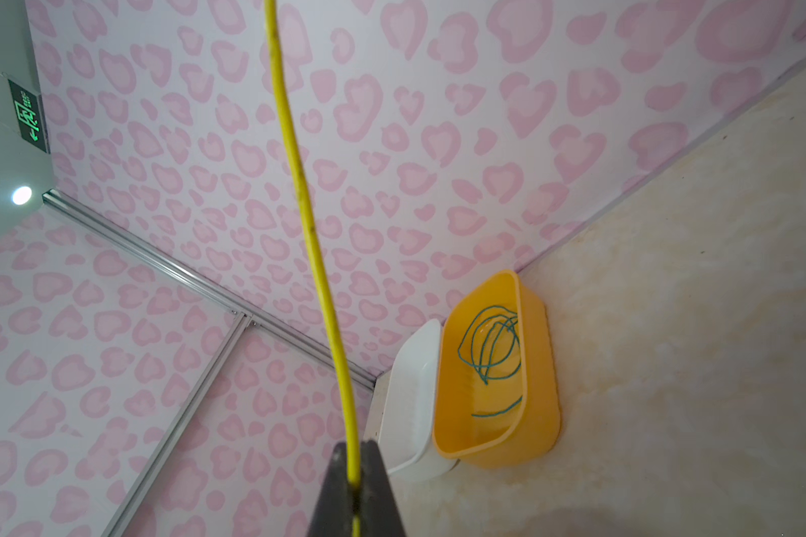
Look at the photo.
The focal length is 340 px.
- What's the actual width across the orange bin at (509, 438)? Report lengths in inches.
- 6.5 in
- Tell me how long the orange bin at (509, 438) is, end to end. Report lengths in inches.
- 9.7 in
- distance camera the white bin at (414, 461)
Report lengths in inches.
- 18.4 in
